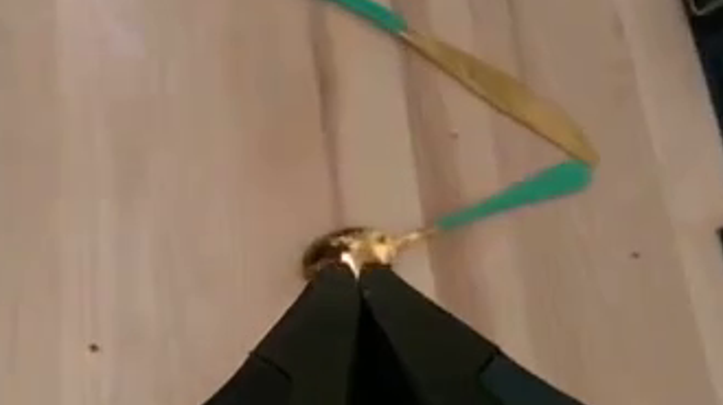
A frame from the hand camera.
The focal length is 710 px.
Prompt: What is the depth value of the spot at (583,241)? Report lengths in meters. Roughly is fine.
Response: 0.40 m

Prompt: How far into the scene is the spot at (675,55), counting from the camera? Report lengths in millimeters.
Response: 438 mm

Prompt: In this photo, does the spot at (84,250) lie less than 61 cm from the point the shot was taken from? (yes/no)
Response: Yes

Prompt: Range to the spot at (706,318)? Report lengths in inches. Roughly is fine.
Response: 16 in

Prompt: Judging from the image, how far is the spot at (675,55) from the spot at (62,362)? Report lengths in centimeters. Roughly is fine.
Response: 38 cm

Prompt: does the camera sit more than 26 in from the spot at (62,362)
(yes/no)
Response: No

